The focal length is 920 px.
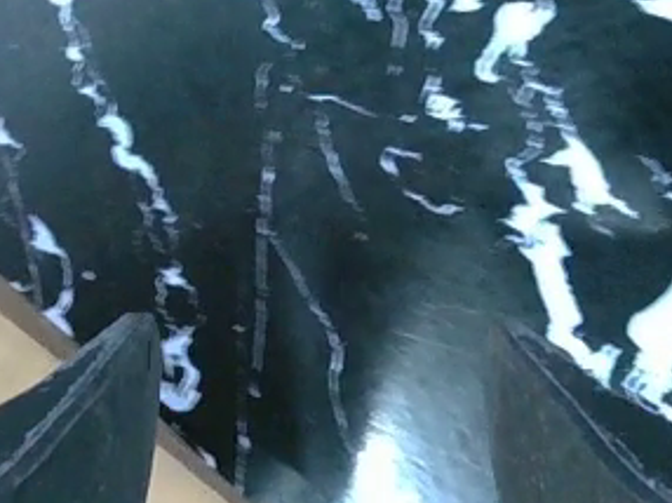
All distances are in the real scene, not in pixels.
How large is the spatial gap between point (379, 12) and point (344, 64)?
16 millimetres

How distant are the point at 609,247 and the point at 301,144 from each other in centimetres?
8.1

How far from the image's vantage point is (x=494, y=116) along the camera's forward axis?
0.725ft

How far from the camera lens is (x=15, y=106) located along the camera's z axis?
27.2 cm

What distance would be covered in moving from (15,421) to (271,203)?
147 millimetres

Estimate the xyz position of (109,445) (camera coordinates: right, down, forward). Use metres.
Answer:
(-0.028, 0.024, 0.115)

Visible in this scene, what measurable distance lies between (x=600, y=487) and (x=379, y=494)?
15.7cm

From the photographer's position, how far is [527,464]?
119 mm

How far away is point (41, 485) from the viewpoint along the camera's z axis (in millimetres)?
89

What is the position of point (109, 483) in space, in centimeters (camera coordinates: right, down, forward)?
(-2.8, 2.9, 11.5)

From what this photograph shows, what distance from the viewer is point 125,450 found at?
0.407ft

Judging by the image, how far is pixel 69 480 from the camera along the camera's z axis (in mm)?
99

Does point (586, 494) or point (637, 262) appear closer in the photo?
point (586, 494)

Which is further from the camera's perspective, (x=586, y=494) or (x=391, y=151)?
(x=391, y=151)

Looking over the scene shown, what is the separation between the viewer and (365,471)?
0.239m

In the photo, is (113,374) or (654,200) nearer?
(113,374)

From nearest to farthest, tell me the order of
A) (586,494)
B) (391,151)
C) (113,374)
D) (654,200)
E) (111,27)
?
(586,494) → (113,374) → (654,200) → (391,151) → (111,27)

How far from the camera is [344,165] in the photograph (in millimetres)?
236

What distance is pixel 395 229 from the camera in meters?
0.232

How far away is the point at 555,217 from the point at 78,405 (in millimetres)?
140

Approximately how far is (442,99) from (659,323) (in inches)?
2.87

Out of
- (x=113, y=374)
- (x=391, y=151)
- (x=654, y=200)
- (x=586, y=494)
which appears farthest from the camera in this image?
(x=391, y=151)

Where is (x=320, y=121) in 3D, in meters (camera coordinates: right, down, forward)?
(-0.004, -0.034, 0.237)
